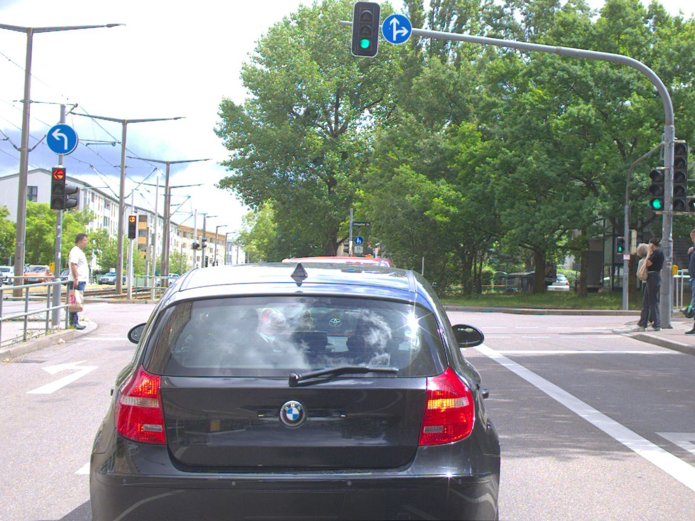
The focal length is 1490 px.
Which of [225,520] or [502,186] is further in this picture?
[502,186]

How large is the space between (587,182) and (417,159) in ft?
37.0

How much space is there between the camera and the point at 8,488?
9.31 metres

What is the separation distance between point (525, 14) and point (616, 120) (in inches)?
658

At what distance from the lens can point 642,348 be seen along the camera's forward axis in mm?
23796

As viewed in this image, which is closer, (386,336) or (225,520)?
(225,520)

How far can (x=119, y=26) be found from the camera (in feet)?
173

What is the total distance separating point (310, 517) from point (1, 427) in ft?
24.3

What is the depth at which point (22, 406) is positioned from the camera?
1406 cm

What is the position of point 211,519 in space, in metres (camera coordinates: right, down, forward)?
(-0.51, 0.97, 5.64)

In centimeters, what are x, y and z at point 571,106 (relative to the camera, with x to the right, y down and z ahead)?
(951, -649, 6306)

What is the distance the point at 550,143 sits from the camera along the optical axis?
55.9 meters

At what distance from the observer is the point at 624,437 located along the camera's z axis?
12.4 m

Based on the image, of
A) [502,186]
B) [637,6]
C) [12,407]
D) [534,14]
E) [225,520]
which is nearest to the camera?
[225,520]

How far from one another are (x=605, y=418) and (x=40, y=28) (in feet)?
138

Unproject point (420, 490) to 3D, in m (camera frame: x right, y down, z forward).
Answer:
(0.28, 0.86, 5.61)

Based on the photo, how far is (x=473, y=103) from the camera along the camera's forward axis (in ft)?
230

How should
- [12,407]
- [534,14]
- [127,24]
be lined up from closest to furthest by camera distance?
1. [12,407]
2. [127,24]
3. [534,14]

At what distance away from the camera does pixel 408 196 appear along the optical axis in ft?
225

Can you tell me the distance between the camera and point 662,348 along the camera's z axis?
23.9 metres

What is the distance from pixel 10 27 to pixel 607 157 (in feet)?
73.1

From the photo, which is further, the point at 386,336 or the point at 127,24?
the point at 127,24

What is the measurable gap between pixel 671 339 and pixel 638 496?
51.8 feet
